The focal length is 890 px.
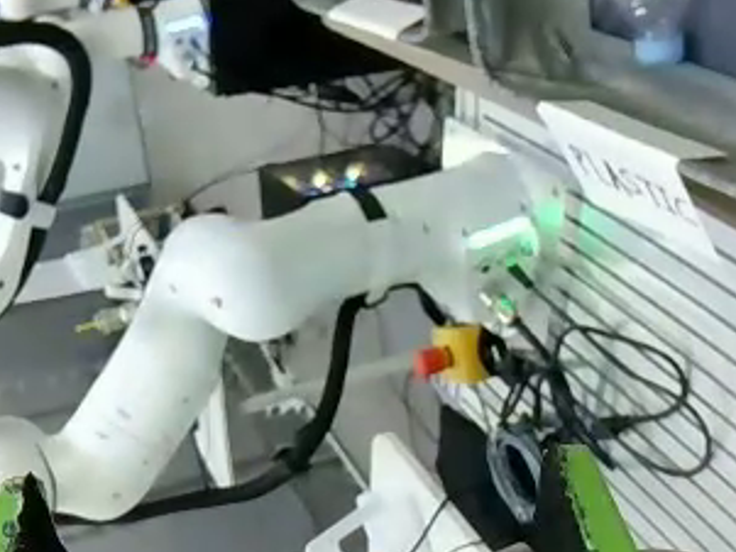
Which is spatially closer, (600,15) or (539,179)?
(600,15)

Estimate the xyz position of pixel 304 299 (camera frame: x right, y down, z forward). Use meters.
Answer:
(-0.065, 0.024, 0.919)

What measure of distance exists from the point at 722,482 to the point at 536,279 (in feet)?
1.04

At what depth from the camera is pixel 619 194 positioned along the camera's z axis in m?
0.57

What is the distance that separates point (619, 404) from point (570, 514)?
0.85 meters

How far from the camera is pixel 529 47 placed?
2.068 ft

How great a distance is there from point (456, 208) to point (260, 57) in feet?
3.51

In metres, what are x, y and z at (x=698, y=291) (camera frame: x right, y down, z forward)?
(0.309, 0.015, 0.794)

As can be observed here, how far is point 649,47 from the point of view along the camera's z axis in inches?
21.12

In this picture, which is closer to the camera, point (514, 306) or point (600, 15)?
point (600, 15)

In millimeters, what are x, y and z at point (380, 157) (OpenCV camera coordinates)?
(40, -360, 2693)

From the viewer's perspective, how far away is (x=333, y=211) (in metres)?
0.96

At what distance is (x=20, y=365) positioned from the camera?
4593 millimetres

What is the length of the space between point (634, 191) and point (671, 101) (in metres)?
0.07

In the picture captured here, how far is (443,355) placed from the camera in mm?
1146

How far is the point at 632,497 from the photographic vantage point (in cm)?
94.7

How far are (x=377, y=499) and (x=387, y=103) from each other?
1.48 meters

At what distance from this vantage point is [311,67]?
6.463 feet

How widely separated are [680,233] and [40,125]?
0.57 metres

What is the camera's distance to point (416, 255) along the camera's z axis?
981 mm
